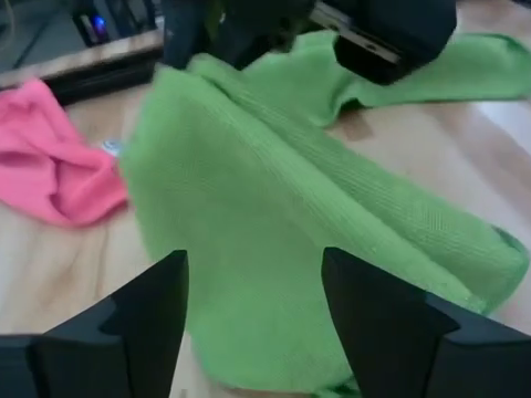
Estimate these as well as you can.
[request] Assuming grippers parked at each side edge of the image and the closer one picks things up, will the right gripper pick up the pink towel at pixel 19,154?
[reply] No
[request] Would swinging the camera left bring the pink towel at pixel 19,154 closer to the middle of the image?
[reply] Yes
